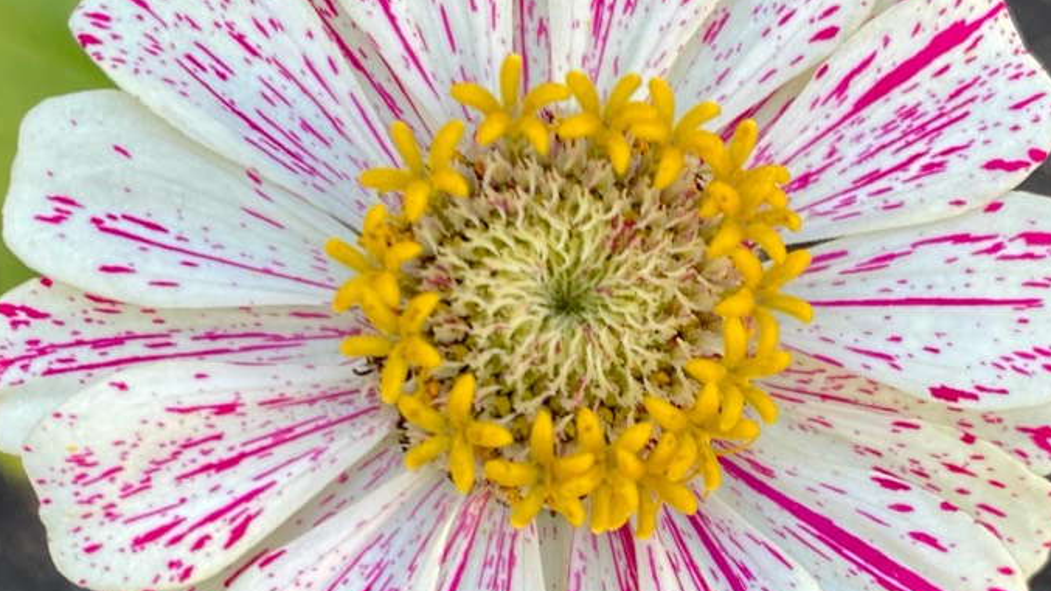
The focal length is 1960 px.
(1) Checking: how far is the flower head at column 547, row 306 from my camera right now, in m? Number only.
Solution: 0.123
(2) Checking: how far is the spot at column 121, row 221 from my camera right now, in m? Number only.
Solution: 0.115
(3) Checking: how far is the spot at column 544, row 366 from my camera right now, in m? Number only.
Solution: 0.123
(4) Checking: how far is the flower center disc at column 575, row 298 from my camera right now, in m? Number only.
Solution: 0.124
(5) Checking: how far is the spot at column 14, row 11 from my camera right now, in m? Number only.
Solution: 0.142
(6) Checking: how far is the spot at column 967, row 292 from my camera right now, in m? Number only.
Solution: 0.120
